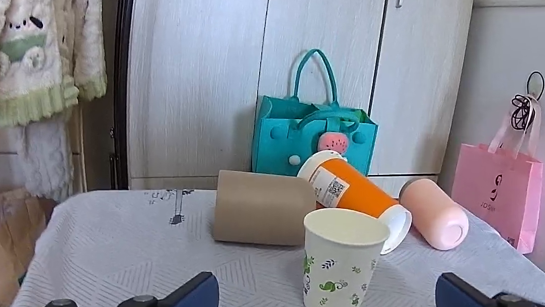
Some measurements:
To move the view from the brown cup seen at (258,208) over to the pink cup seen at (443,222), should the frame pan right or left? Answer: Right
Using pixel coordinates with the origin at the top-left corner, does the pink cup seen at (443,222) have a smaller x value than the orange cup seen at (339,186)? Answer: No
